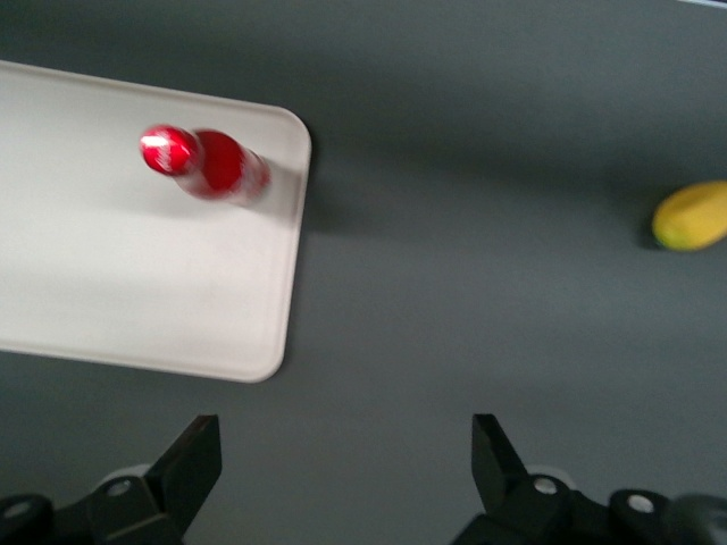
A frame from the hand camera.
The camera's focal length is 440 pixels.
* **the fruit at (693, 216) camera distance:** 410 mm.
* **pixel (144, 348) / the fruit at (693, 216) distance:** 547 mm.
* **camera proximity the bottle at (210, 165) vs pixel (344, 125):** The bottle at (210, 165).
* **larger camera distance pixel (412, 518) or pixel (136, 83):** Pixel (412, 518).
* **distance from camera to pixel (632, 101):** 440 mm.
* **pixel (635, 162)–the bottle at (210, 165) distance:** 413 mm.
